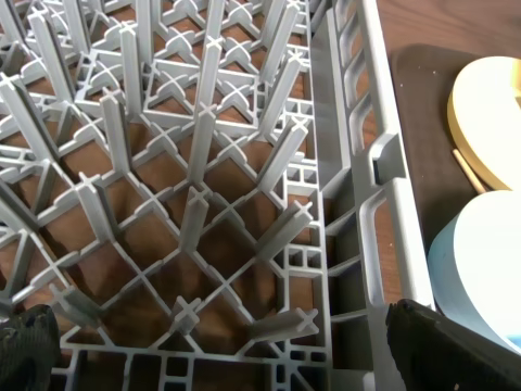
**You're trying to reach the plate at column 506, row 109. Move left or right?**
right

**What's the camera's distance to the plate at column 506, row 109 (m)? No need to be exact.**
~0.36 metres

**fingers to the blue bowl at column 498, row 270 how far
(Unit: m) No need to be exact.**
~0.30 metres

